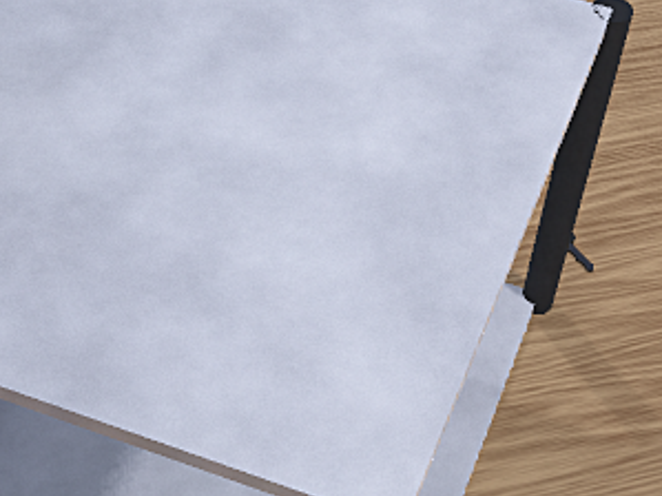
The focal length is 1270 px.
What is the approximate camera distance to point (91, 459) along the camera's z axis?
0.710 m

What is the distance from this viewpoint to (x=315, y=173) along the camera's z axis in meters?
0.557

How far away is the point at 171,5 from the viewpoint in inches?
24.78

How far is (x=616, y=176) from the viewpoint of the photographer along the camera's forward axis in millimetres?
893

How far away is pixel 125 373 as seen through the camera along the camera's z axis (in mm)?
481

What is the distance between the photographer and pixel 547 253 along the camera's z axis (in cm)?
76.4

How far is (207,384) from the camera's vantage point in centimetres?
47.9
